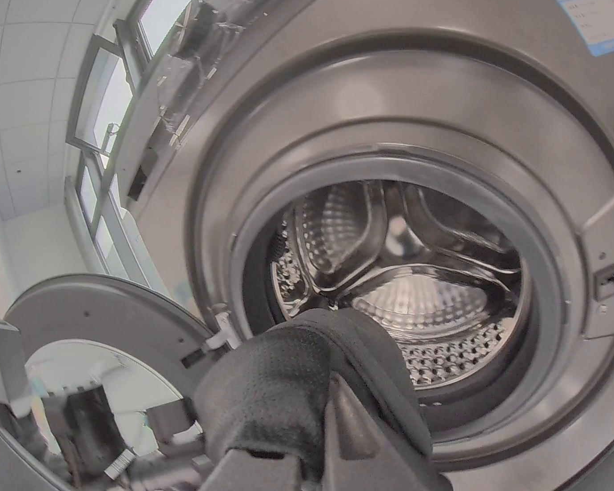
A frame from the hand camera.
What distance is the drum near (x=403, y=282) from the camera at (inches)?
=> 18 inches.
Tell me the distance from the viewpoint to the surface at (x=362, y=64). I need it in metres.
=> 0.12 metres.
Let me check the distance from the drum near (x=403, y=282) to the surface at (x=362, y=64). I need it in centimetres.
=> 42 centimetres.
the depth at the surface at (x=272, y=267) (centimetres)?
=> 30 centimetres.
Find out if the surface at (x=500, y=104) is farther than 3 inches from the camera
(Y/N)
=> Y.
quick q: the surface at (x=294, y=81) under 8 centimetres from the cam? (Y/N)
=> N.
